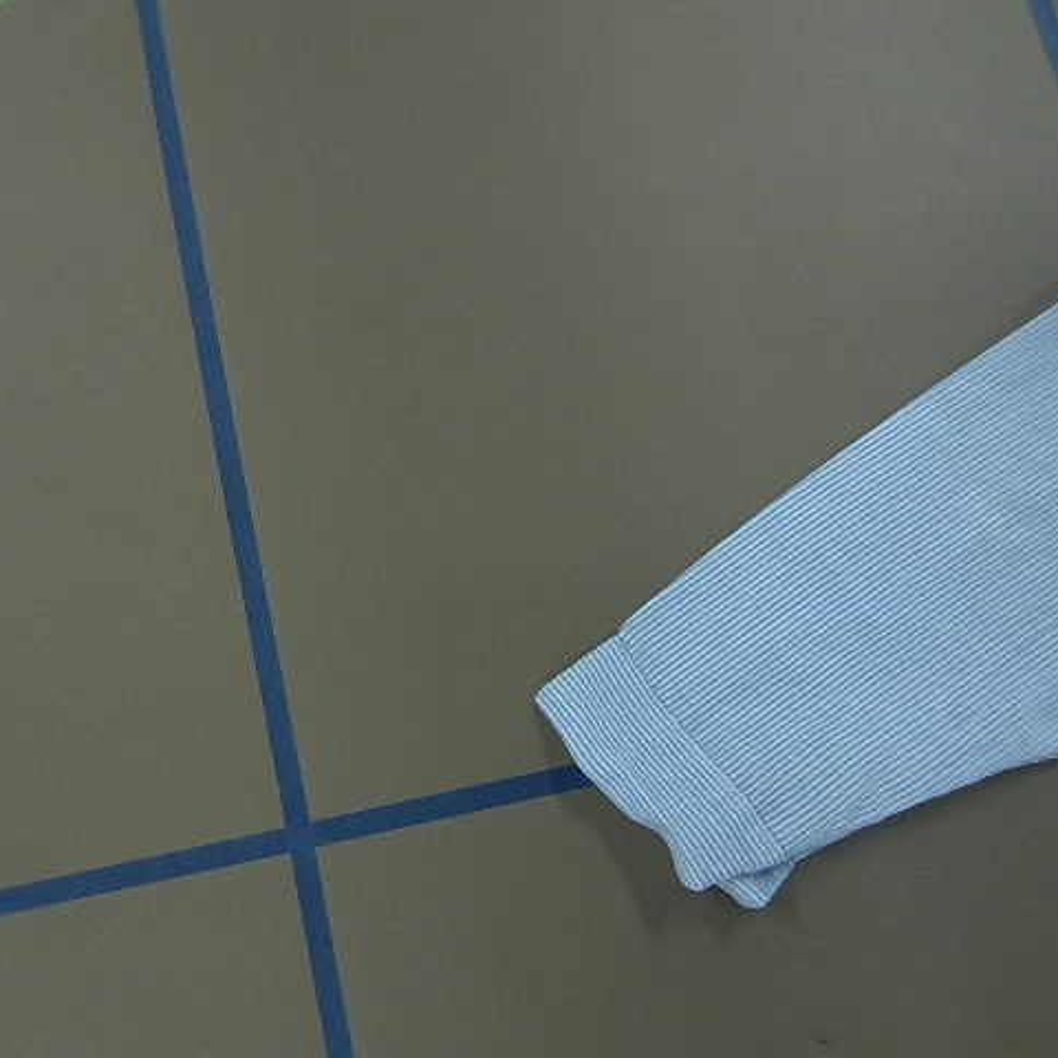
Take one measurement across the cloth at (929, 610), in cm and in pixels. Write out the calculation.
True size ≈ 14.2 cm
Edges: (830, 462), (1031, 762)
Size in pixels = √((1031 − 830)² + (762 − 462)²) = 361 px
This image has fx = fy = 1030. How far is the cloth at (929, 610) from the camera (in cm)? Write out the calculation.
Distance = focal length × true size ÷ size in pixels = 1030 × 14.2 ÷ 361 = 40.5 cm
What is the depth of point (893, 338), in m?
0.440
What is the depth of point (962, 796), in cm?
40.7
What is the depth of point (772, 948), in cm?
39.9
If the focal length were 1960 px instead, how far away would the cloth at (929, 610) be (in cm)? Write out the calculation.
Distance = focal length × true size ÷ size in pixels = 1960 × 14.2 ÷ 361 = 77.1 cm
